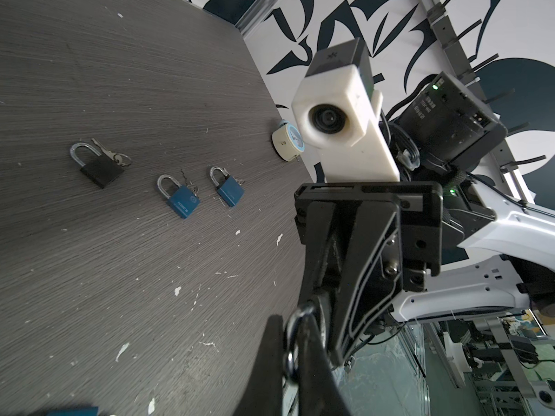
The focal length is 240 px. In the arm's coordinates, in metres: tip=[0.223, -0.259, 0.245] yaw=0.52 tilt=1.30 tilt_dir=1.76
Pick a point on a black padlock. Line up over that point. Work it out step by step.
Black padlock: at (100, 168)
Going straight down, the gripper lands at: (90, 372)
Error right in the image ~ -0.073 m (measured in the arm's xy plane; from this camera angle, the point appears right of the landing spot)
Error up in the image ~ 0.177 m
Image right, in the arm's axes = (cos(yaw), sin(yaw)) = (cos(0.52), sin(0.52)) = (0.868, 0.497)
Image up, in the arm's axes = (-sin(yaw), cos(yaw)) = (-0.497, 0.868)
Move = error right * image right + error up * image up = -0.073 * (0.868, 0.497) + 0.177 * (-0.497, 0.868) = (-0.151, 0.117) m
Goal = tip + move = (0.223, -0.259) + (-0.151, 0.117) = (0.072, -0.142) m
Length of the move = sqrt((-0.151)**2 + 0.117**2) = 0.191 m
Lined up before moving (within 0.02 m)? 0.191 >= 0.02, so no
